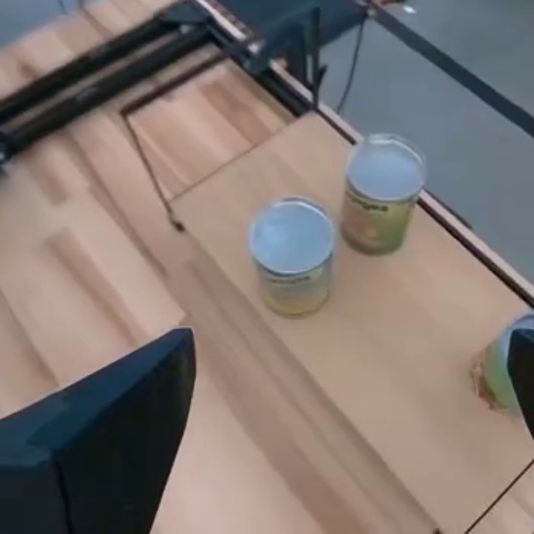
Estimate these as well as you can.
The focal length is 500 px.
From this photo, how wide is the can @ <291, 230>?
roughly 0.06 meters
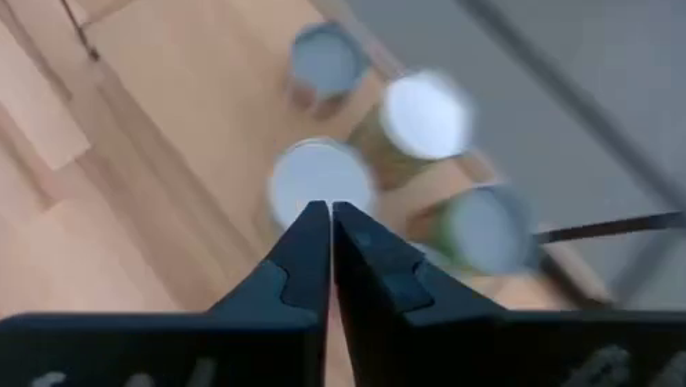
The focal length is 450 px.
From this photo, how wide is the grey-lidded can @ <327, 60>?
roughly 0.07 meters
